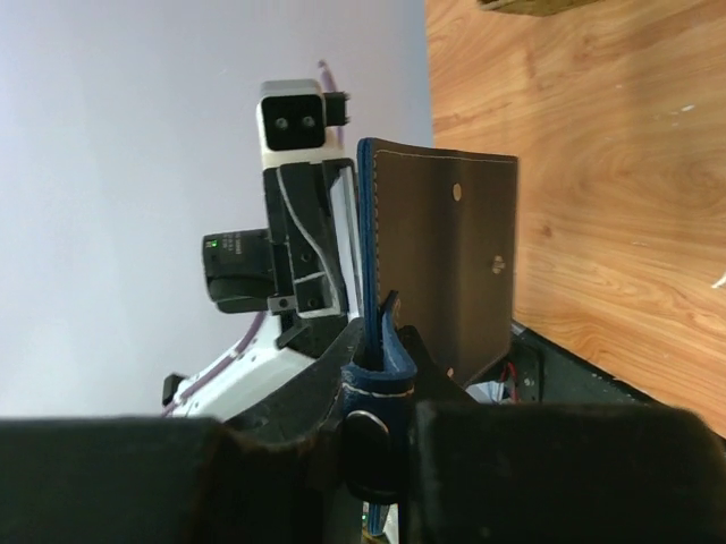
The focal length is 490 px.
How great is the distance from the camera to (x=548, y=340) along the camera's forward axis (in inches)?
20.06

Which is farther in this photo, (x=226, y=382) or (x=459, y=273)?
(x=226, y=382)

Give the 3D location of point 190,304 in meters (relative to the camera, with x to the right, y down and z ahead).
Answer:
(-0.285, 0.054, 0.834)

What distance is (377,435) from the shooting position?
3.48 inches

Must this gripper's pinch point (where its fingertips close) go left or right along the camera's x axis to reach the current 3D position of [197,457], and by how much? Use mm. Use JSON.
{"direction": "left", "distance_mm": 19}

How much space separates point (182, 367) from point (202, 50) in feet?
1.686

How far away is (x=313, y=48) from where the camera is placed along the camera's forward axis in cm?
78.4

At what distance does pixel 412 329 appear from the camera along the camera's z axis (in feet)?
0.446

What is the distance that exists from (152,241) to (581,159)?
0.659 meters

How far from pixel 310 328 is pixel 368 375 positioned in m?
0.352

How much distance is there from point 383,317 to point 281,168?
0.694ft

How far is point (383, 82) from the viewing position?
0.809m

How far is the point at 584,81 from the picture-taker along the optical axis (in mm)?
390

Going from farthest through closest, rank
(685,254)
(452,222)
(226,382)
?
1. (226,382)
2. (685,254)
3. (452,222)

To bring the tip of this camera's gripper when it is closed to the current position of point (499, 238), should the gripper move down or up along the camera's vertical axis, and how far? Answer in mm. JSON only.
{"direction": "up", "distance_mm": 31}

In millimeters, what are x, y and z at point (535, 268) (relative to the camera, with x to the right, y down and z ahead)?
(187, -4, 511)

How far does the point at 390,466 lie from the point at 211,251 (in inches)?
13.09

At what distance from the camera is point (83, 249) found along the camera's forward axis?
790 mm

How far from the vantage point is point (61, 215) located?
77.5cm

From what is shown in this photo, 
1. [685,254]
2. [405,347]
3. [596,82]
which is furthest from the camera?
[596,82]

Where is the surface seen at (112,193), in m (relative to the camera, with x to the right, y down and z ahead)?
(-0.384, -0.122, 0.781)

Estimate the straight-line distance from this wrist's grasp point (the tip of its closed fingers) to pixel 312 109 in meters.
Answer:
0.225

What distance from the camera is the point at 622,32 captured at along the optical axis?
34.0 centimetres

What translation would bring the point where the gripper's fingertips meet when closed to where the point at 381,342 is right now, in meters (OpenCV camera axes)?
(-0.002, 0.001, -0.024)

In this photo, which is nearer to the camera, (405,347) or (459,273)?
(405,347)

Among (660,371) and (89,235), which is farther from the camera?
(89,235)

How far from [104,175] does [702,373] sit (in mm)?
806
